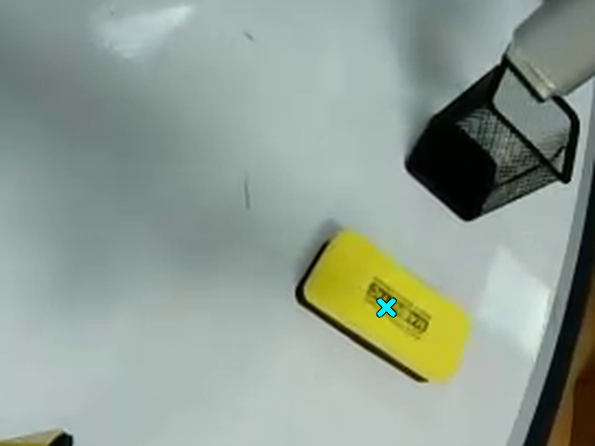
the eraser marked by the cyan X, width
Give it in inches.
2 inches
